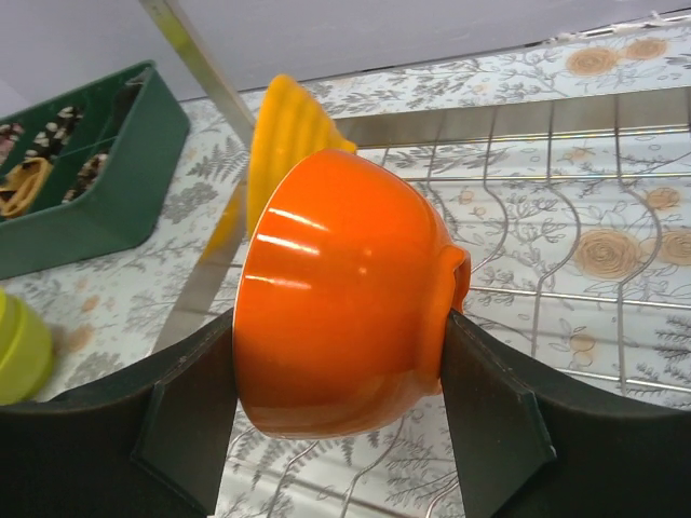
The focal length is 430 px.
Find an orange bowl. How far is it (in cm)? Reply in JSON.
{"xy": [356, 274], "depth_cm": 12.6}
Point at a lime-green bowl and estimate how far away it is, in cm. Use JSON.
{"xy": [25, 335], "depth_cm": 35.2}
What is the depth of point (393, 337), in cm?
12.8
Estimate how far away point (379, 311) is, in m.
0.126
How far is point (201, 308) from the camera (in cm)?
28.9
